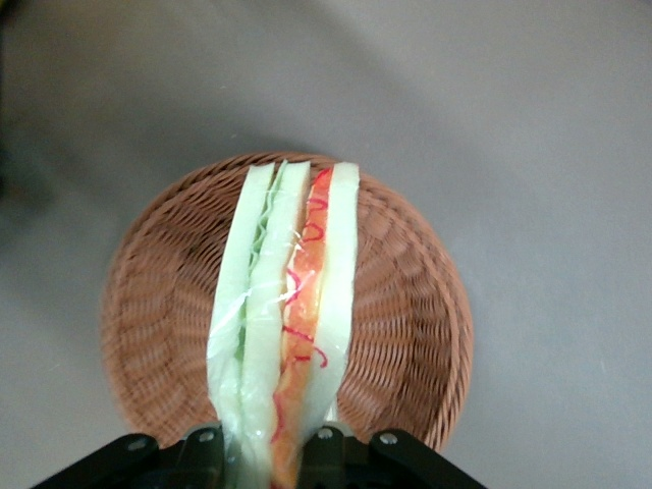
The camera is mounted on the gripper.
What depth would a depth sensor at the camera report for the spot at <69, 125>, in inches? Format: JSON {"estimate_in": 14.1}
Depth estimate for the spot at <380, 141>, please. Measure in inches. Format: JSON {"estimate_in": 13.0}
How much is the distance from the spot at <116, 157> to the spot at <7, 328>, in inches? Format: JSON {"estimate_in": 8.1}
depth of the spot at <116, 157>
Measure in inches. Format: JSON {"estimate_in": 14.1}
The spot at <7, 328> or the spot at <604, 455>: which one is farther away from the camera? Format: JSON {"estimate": "spot at <7, 328>"}
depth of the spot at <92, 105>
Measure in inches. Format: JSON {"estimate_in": 13.9}
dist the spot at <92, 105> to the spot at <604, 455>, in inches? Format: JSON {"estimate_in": 21.5}
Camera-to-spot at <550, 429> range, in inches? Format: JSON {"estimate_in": 13.4}
